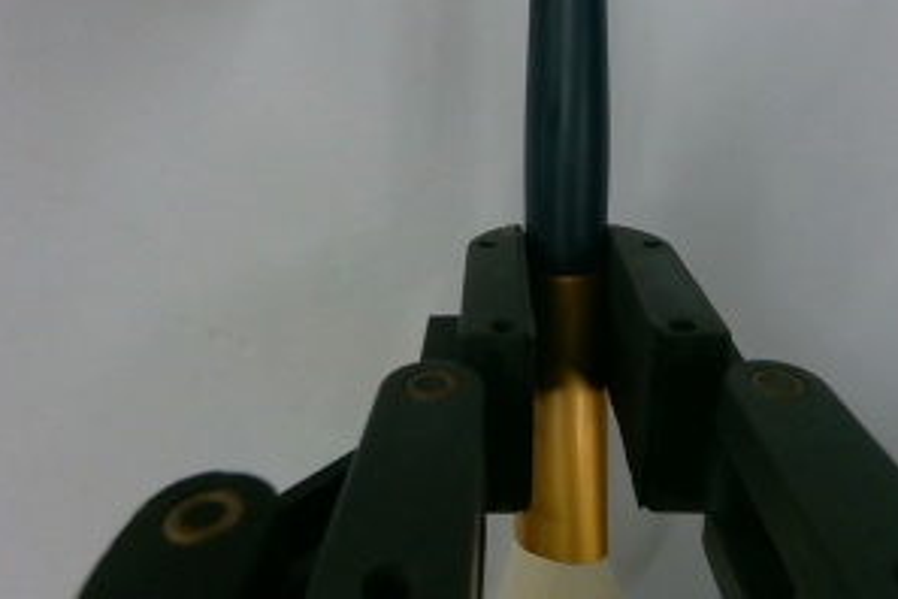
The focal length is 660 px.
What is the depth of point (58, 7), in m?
0.12
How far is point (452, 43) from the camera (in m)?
0.13
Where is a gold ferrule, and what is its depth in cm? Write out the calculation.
Location: (560, 527)
Endpoints: (562, 276), (562, 561)
Size in the image = 561 - 276 = 285 px
True size: about 4.0 cm
Depth = focal length * true size / size in the image = 660 * 4.0 / 285 = 9.3 cm
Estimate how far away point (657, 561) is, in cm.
14.0
